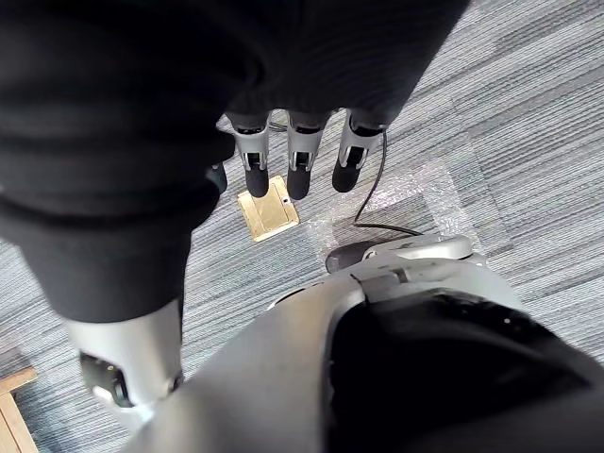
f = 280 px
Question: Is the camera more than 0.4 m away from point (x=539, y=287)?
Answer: yes

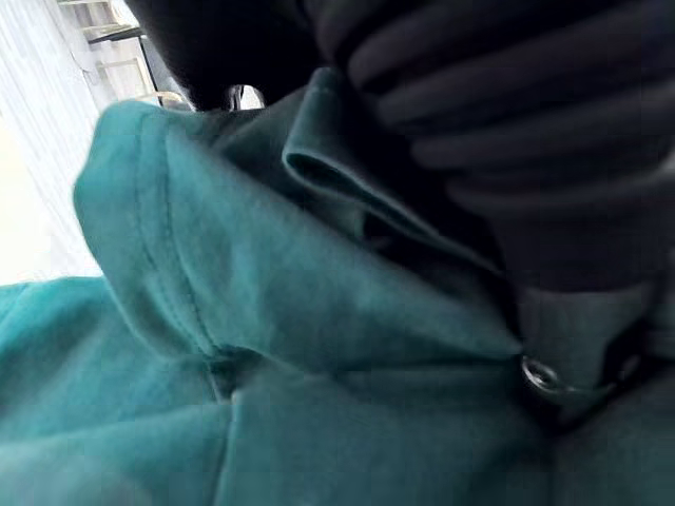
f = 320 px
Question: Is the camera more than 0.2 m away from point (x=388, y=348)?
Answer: no

